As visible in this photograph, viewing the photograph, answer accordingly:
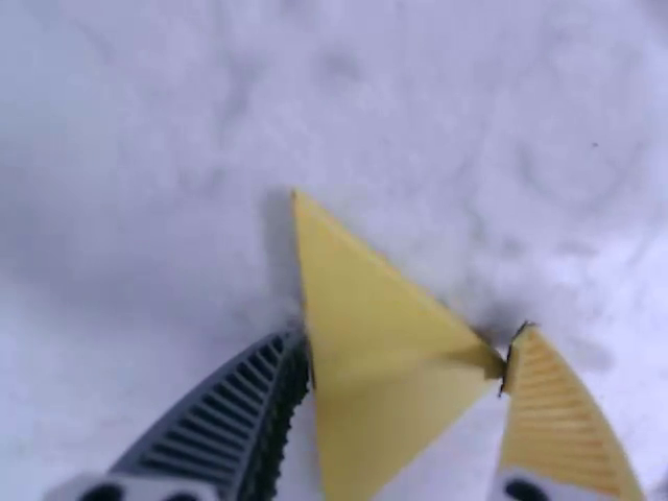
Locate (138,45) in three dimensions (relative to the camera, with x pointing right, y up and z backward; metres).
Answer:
(-0.036, 0.038, -0.092)

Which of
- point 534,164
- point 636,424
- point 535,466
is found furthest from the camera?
point 636,424

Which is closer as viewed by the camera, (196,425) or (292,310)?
(196,425)

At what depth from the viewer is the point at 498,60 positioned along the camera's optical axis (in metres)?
0.094

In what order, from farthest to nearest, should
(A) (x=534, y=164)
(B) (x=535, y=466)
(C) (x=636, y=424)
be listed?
(C) (x=636, y=424)
(A) (x=534, y=164)
(B) (x=535, y=466)

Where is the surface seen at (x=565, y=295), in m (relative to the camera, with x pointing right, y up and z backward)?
(0.059, -0.012, -0.115)

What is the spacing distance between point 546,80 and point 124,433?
0.137m

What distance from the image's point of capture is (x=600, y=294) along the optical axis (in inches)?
4.53

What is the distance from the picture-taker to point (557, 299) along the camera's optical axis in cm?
11.6

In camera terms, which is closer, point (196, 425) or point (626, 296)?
point (196, 425)

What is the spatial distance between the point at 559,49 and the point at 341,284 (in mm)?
65

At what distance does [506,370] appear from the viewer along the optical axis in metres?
0.110

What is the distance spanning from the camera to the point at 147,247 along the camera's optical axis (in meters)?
0.110

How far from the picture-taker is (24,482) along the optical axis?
141mm

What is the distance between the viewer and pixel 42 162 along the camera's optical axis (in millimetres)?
101

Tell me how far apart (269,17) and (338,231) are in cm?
4.5

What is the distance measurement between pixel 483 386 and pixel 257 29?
9.5cm

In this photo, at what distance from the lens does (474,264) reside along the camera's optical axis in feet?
0.367

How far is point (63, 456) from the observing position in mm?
137

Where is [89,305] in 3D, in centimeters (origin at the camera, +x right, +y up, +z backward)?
(-5.7, -1.5, -11.6)

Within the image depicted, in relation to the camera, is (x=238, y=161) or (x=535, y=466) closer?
(x=535, y=466)

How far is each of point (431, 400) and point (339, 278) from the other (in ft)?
0.135

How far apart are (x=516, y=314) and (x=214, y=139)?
0.267 feet
